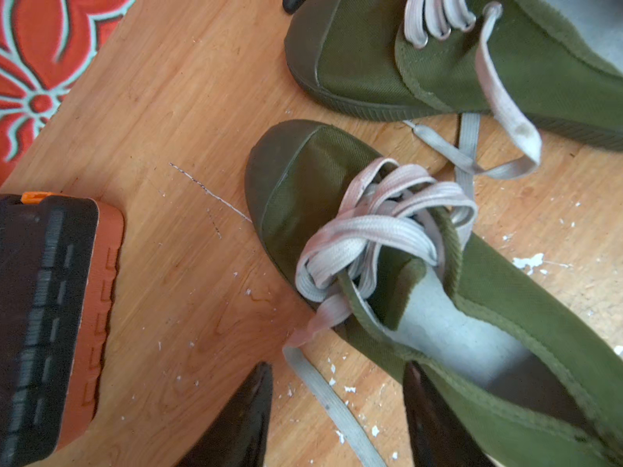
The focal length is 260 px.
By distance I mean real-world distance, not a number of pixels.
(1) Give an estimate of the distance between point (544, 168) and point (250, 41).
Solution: 0.268 metres
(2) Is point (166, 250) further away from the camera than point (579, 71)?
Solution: yes
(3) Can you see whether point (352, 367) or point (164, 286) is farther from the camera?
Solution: point (164, 286)
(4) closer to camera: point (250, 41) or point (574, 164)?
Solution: point (574, 164)
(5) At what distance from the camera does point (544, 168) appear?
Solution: 0.156 metres
